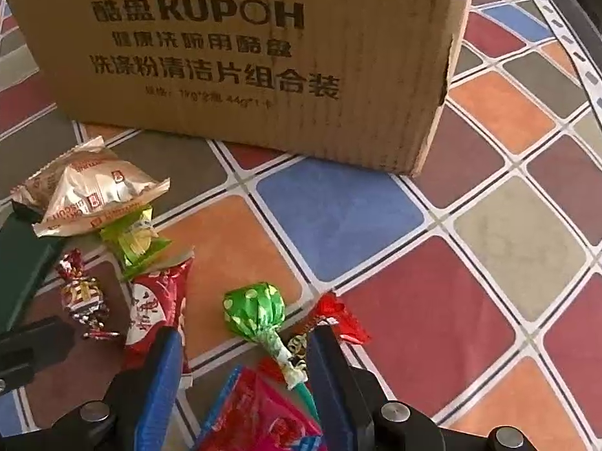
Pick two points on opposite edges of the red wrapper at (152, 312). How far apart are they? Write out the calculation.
Actual span ≈ 2.2 cm
Edges: (131, 310), (183, 315)
Span in pixels = √((183 - 131)² + (315 - 310)²) = 52 px
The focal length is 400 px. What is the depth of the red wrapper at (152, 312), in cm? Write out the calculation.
Distance = focal length × actual span / span in pixels = 400 × 2.2 / 52 = 16.9 cm
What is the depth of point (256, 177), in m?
0.21
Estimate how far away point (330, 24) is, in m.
0.14
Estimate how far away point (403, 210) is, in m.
0.19
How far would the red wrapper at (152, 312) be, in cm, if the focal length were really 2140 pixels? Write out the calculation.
Distance = focal length × actual span / span in pixels = 2140 × 2.2 / 52 = 90.5 cm
